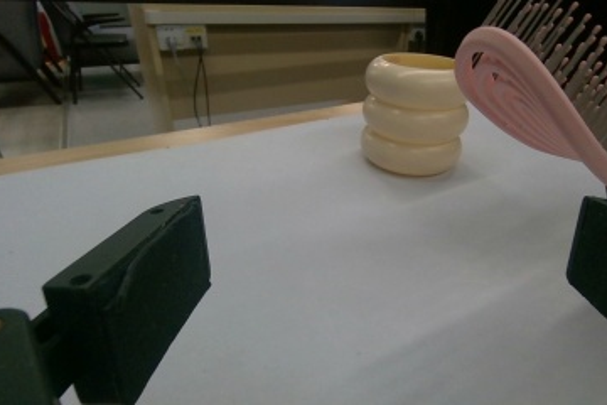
1. Compare the depth of the hairbrush and the cup; which is closer to the camera?
I'd say the hairbrush.
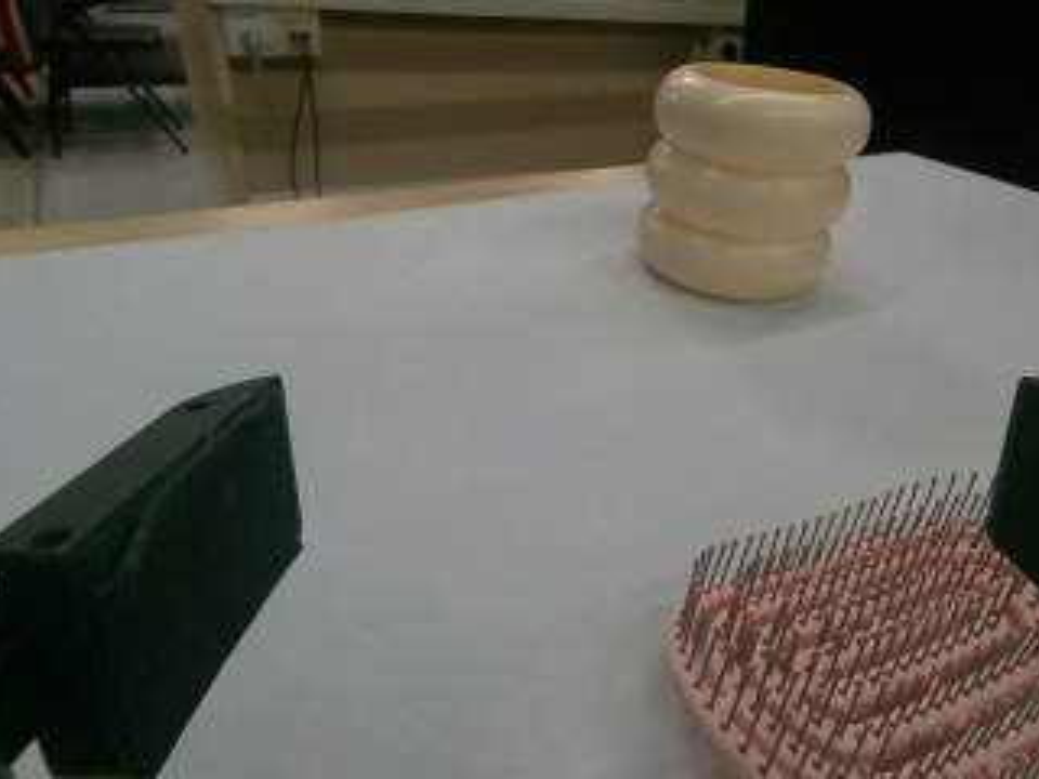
2. Compare the depth of the pink hairbrush and the cream ringed cup; which is closer to the camera?
I'd say the pink hairbrush.
